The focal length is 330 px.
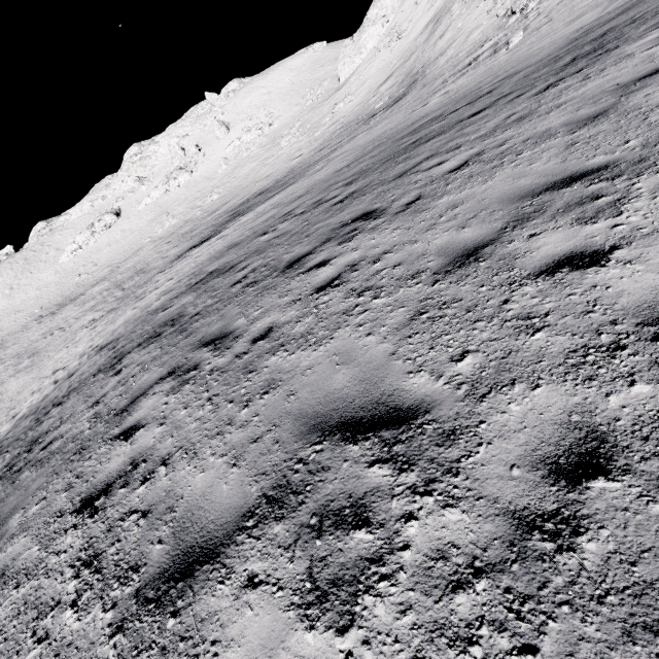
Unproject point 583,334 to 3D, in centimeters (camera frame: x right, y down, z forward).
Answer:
(184, 3, 239)

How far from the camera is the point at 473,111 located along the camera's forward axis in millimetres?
10836

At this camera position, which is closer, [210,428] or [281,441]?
[281,441]

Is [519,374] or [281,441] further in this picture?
[281,441]

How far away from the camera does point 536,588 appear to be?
1485 millimetres

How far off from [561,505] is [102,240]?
228 ft

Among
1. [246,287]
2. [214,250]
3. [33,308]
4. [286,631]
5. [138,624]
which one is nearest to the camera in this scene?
[286,631]

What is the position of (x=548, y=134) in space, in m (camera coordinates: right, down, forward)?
(3.93, -3.50, 5.91)

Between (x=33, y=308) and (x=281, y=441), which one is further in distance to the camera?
(x=33, y=308)

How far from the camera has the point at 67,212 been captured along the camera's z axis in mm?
69500

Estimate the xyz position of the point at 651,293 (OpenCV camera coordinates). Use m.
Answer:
(2.33, -0.26, 2.39)

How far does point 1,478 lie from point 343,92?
50.4m

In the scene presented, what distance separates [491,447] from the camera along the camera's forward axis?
206 cm

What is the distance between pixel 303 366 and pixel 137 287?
27.9 metres

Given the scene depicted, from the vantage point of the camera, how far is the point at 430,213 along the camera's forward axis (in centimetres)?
561

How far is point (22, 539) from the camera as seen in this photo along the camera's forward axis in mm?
4035

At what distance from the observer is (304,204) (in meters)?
13.0

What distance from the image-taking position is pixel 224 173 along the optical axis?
5109cm

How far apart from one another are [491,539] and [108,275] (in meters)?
54.1

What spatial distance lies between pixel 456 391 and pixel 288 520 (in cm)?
154

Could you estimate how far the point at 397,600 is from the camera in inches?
66.3

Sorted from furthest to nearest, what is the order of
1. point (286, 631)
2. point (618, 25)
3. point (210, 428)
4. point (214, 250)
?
1. point (214, 250)
2. point (618, 25)
3. point (210, 428)
4. point (286, 631)

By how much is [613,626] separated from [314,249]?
22.3 feet
